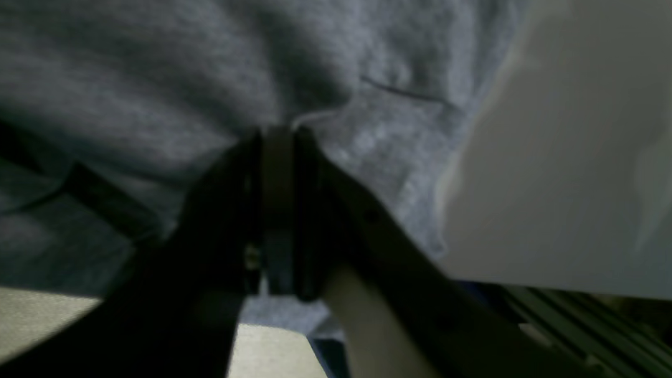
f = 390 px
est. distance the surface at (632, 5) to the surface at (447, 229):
14.5 cm
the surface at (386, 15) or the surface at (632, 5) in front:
The surface at (386, 15)
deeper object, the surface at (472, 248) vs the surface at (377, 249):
The surface at (472, 248)
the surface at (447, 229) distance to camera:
22.5 cm
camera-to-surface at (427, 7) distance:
16.1 cm
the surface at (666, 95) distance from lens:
25.1 cm
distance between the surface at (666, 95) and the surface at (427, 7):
18.2 cm
